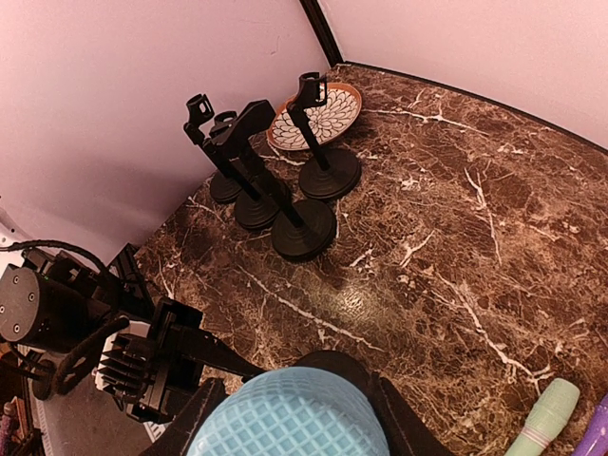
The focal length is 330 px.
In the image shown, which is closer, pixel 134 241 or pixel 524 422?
pixel 524 422

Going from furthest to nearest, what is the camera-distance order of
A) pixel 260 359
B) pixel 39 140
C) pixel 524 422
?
1. pixel 39 140
2. pixel 260 359
3. pixel 524 422

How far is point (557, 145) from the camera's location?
39.7cm

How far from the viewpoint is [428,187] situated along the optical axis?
466 mm

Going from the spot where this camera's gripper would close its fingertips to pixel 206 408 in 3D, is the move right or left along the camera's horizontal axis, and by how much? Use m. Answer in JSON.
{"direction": "left", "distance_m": 0.026}

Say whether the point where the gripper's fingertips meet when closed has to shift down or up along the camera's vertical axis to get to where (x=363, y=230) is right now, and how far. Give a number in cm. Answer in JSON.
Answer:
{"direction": "up", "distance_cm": 5.0}

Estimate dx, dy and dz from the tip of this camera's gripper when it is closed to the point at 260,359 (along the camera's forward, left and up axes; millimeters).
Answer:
(338, 49, -131)

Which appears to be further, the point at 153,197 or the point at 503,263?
the point at 153,197

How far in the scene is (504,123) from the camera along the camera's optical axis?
18.17 inches

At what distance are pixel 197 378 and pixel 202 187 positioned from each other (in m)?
0.54

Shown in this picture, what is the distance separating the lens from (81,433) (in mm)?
472

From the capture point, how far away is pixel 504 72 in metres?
0.45

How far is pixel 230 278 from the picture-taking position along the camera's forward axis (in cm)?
53.3

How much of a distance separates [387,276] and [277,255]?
0.594ft

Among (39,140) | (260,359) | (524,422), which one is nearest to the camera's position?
(524,422)

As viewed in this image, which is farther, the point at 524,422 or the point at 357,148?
the point at 357,148

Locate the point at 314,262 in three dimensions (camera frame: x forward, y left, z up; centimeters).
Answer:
(48.2, -2.9, -5.0)

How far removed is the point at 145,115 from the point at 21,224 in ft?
1.20

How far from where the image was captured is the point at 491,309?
337 millimetres

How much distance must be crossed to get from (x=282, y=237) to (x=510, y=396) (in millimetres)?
391

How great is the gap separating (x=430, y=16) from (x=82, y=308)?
675mm

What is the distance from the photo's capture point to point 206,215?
651 millimetres

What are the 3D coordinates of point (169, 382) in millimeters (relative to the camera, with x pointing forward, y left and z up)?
(206, 91, -111)

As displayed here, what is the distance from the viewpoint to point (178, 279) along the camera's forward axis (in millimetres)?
586

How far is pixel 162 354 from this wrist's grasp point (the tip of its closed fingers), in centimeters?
15.6

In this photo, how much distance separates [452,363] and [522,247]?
177 mm

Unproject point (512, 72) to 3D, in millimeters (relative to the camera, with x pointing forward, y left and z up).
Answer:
(434, -377, 271)
